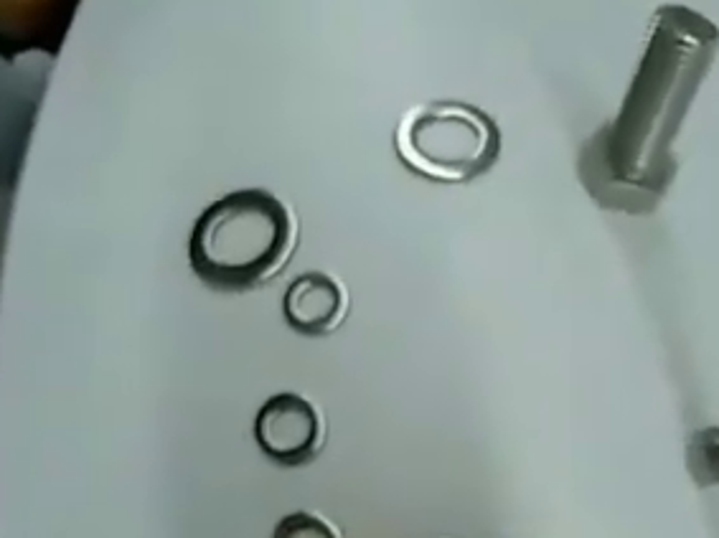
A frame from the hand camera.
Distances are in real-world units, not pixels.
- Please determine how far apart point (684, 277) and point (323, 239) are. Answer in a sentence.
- They're about 113 millimetres apart.
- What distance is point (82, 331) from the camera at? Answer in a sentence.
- The depth is 161 millimetres.
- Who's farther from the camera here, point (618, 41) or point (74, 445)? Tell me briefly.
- Farther: point (618, 41)
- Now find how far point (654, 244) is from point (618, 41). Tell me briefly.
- Just about 109 millimetres.
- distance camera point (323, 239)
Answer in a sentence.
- It's roughly 165 millimetres from the lens.
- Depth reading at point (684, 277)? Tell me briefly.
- 145 millimetres, roughly.
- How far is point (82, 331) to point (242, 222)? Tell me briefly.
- Somewhere around 65 millimetres.
